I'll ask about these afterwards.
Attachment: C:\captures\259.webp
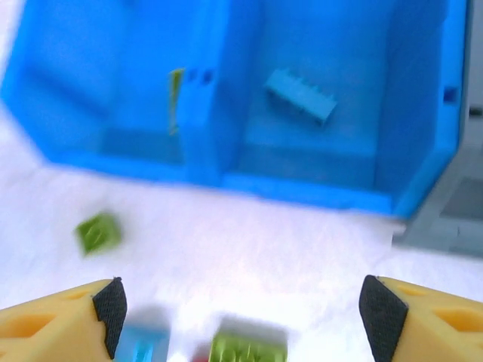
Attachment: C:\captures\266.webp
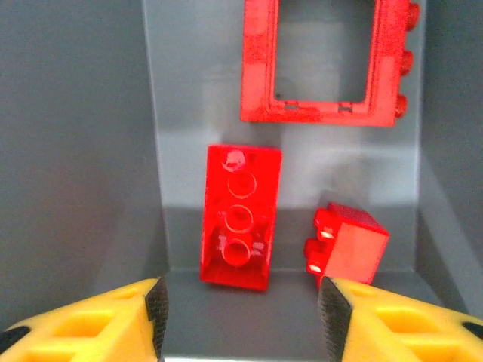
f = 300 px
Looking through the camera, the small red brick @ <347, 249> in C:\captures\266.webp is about 118mm away.
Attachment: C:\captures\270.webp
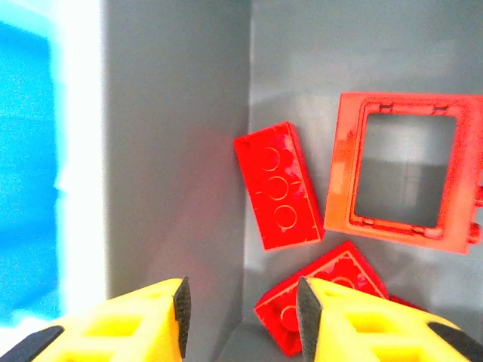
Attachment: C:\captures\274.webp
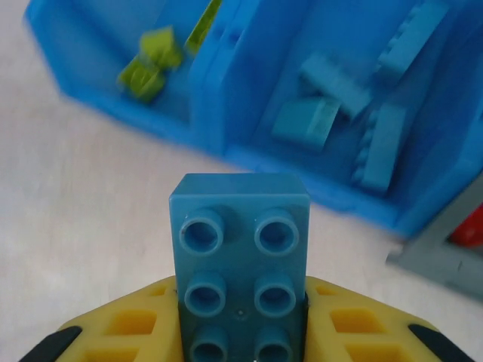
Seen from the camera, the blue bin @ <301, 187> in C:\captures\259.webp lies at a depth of 224mm.
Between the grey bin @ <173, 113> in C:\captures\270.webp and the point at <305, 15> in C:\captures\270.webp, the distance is 107mm.
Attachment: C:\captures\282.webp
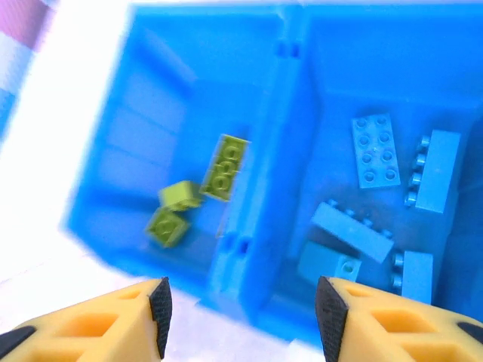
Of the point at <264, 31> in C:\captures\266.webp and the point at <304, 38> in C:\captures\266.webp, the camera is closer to the point at <264, 31> in C:\captures\266.webp.
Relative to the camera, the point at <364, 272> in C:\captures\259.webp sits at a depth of 259mm.
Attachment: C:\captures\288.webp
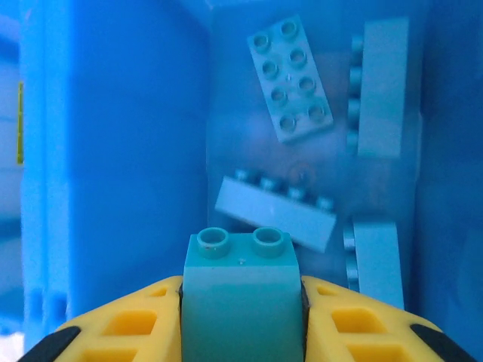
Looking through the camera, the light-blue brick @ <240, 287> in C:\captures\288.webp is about 76mm away.
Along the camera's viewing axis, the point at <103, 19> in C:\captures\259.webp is 297mm out.
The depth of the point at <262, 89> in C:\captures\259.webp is 297mm.
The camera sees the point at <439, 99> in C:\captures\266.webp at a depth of 115mm.
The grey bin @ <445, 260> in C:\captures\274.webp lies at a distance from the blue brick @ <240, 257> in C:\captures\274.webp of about 172mm.
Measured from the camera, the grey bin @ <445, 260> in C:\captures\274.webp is 180mm away.
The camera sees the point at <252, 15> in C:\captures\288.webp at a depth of 186mm.
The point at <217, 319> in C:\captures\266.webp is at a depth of 126mm.
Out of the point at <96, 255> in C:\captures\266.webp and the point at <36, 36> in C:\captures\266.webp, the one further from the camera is the point at <96, 255> in C:\captures\266.webp.
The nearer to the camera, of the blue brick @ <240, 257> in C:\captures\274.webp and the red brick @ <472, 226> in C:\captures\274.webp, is the blue brick.
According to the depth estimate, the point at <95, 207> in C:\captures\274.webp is 300mm from the camera.
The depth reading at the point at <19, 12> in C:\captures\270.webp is 192mm.
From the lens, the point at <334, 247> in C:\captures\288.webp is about 178mm away.
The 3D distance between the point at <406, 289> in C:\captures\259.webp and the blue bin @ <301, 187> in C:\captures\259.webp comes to 147mm.
